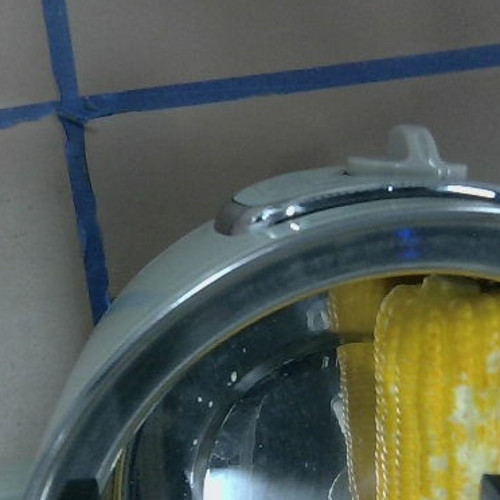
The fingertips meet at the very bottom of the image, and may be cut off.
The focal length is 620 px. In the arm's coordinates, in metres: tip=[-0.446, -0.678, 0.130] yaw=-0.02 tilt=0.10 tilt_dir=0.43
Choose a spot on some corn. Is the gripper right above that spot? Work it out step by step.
Corn: pixel (452, 339)
Where the gripper would land: (246, 389)
Gap right in the image ≈ 0.059 m
Gap up in the image ≈ 0.031 m
Image right, in the arm's axes = (cos(yaw), sin(yaw)) = (cos(-0.02), sin(-0.02)) = (1.000, -0.020)
Image up, in the arm's axes = (-sin(yaw), cos(yaw)) = (0.020, 1.000)
Move = gap right × image right + gap up × image up = 0.059 × (1.000, -0.020) + 0.031 × (0.020, 1.000) = (0.060, 0.030) m
New position = tip + move = (-0.446, -0.678) + (0.060, 0.030) = (-0.386, -0.648) m
Length of the move = √(0.060² + 0.030²) = 0.067 m
Lined up (within 0.02 m)? 0.067 ≥ 0.02, so no
